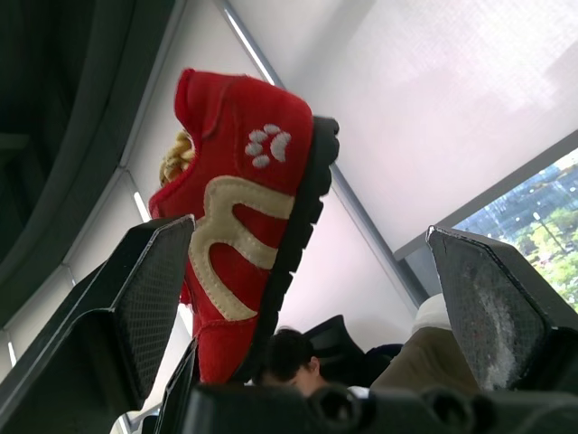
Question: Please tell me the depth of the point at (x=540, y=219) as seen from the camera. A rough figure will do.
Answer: 81 centimeters.

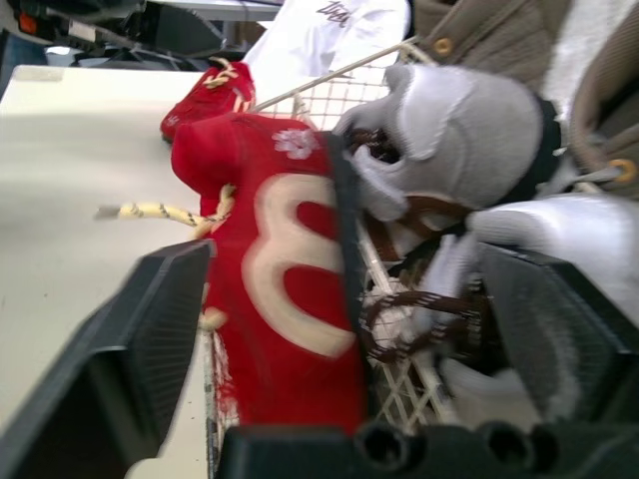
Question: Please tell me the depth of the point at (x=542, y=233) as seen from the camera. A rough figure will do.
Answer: 10 centimeters.

